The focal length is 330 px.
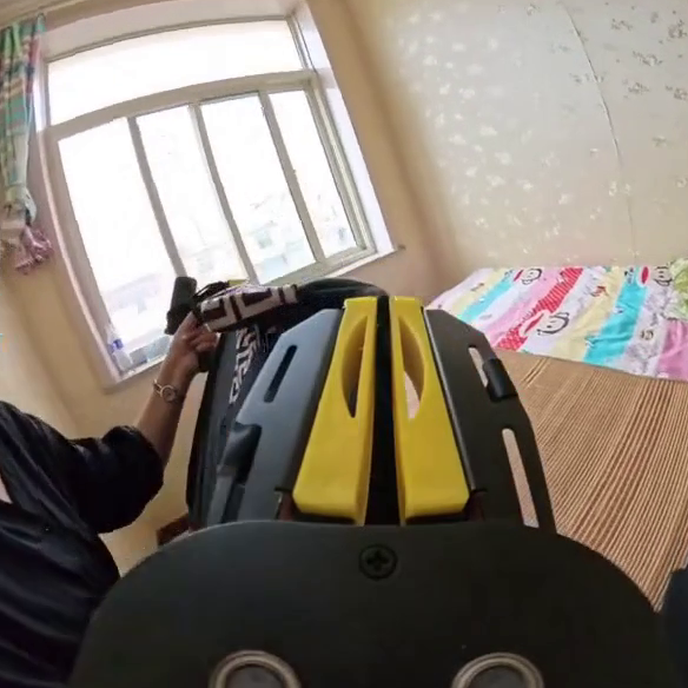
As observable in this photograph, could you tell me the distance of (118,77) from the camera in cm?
134.5

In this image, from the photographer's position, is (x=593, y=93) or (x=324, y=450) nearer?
(x=324, y=450)

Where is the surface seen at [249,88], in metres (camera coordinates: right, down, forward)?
(-0.657, -1.609, 1.701)

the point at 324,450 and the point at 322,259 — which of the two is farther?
the point at 322,259

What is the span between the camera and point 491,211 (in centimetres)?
166.5

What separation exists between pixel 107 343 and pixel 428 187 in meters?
2.112

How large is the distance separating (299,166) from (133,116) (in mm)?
1111

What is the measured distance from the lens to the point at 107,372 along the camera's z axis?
1.467 meters

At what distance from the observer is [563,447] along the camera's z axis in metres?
0.630

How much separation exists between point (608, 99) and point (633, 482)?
144.6cm

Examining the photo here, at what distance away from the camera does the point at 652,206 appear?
0.936 meters

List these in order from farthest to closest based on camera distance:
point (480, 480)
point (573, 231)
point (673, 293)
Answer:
point (573, 231)
point (673, 293)
point (480, 480)

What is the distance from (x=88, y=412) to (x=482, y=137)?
2.542m

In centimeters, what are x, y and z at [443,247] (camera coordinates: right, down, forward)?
(67.4, -64.8, 211.8)

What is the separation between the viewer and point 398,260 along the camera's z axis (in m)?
2.093

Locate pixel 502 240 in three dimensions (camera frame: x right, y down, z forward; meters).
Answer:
(0.910, -0.585, 1.705)

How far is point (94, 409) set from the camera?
1457mm

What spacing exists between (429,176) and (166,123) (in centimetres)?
168.2

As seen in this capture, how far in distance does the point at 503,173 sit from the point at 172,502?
2.562 metres

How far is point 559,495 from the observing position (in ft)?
1.757

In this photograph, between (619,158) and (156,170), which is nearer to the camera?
(619,158)

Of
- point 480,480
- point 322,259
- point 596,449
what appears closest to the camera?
point 480,480

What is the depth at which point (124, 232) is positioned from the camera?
1543 mm
